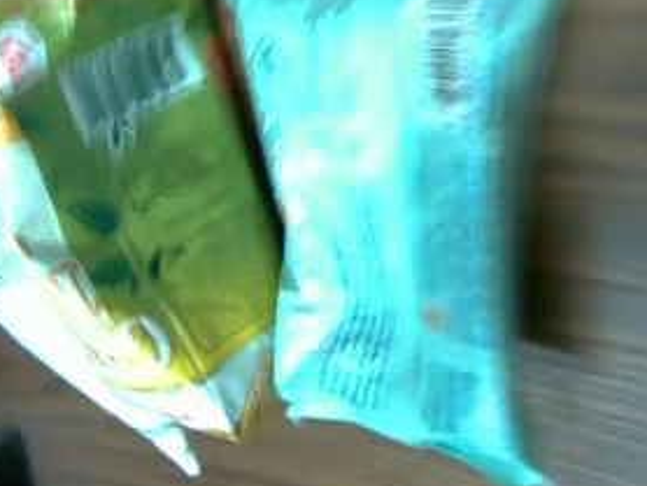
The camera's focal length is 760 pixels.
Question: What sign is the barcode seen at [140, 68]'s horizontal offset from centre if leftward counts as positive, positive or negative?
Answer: positive

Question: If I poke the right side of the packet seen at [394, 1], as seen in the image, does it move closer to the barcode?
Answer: yes

